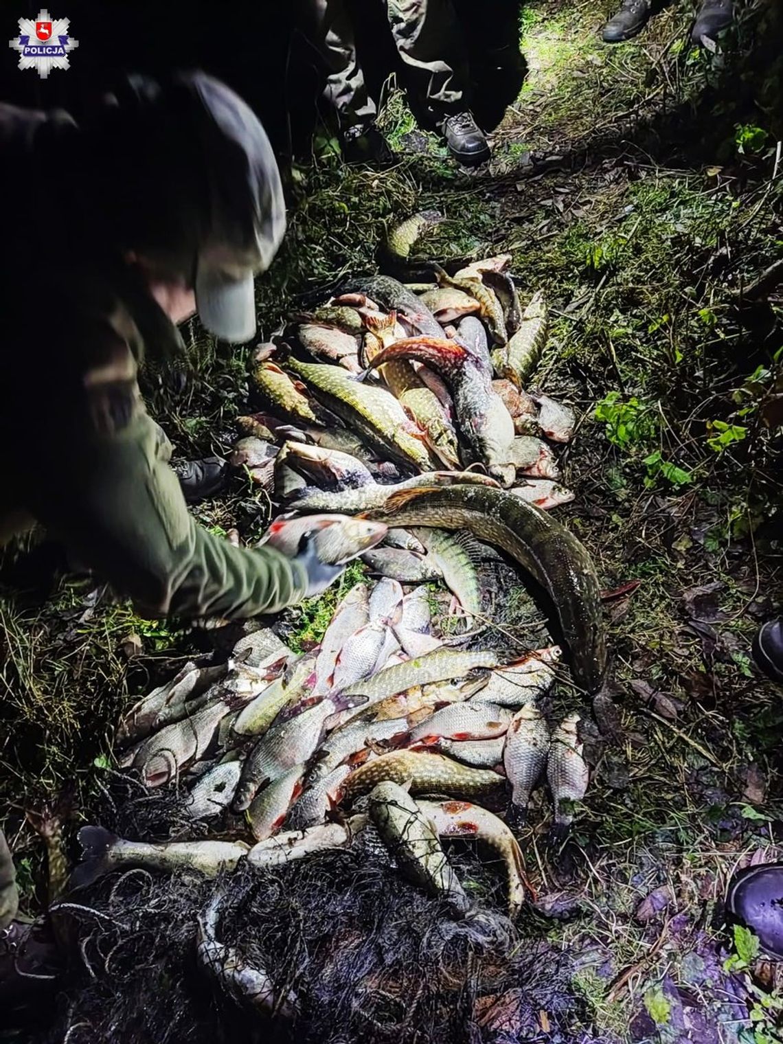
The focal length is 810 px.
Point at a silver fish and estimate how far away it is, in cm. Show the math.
Pixel: (152, 854)
Endpoints: (84, 856), (246, 854)
Apparent span = √((246 − 84)² + (856 − 854)²) = 162 px
Real span ≈ 36.7 cm
Distance from the camera = focal length × real span / apparent span = 810 × 36.7 / 162 = 183.5 cm
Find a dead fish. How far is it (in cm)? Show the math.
Pixel: (381, 492)
Endpoints: (293, 506), (494, 479)
Apparent span = √((494 − 293)² + (506 − 479)²) = 203 px
Real span ≈ 51.8 cm
Distance from the camera = focal length × real span / apparent span = 810 × 51.8 / 203 = 206.7 cm
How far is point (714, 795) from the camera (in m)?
1.801
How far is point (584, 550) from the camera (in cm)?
202.3
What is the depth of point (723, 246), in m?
2.496
